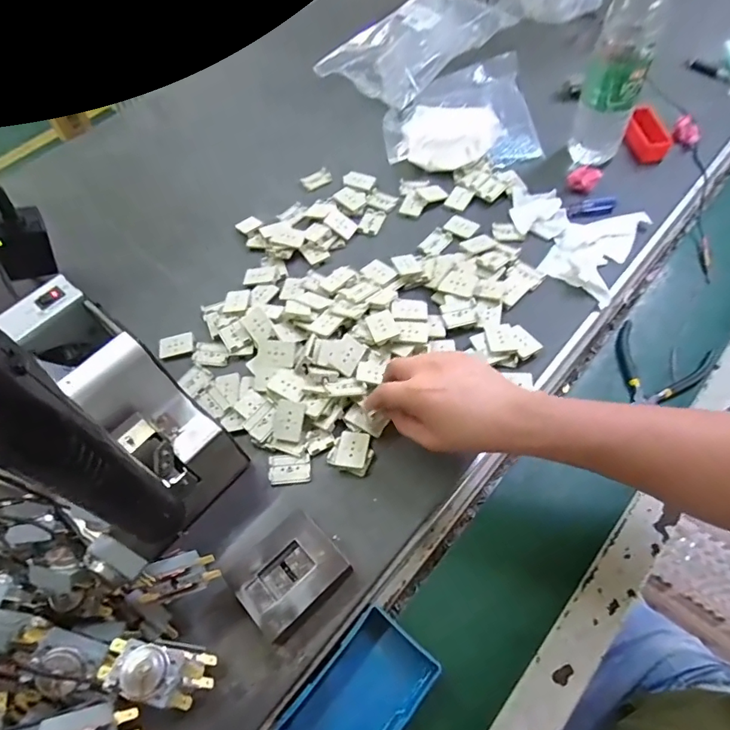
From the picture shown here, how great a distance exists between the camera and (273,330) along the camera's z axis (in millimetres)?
490

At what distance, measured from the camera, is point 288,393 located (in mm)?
449

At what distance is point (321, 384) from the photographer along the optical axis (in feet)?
1.46

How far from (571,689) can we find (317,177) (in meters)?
0.62

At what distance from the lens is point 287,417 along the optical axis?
0.44 meters

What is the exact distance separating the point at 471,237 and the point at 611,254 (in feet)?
0.51

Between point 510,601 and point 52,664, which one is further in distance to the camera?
point 510,601

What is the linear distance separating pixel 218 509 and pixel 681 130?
701mm

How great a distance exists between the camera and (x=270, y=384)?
45.8cm

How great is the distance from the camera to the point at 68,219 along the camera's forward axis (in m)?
0.63

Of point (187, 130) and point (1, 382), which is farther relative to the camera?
point (187, 130)

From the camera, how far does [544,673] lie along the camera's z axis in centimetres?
35.2

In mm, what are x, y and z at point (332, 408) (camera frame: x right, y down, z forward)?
(-31, 42, 441)

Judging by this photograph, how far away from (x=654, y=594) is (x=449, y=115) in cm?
78.4

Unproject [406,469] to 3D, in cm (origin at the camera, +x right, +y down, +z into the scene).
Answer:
(3.8, 9.6, 42.1)

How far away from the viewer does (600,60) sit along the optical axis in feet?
1.71

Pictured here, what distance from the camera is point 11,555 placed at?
0.36 meters

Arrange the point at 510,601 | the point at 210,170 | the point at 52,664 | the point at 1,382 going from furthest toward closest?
the point at 210,170 > the point at 510,601 > the point at 52,664 > the point at 1,382

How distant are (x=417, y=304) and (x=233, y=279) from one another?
22.8 centimetres

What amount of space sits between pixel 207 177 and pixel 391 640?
617 millimetres

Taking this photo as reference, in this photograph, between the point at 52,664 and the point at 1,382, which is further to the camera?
the point at 52,664

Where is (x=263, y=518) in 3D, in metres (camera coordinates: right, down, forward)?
(-0.090, 0.136, 0.404)

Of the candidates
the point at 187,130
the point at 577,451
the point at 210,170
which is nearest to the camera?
the point at 577,451
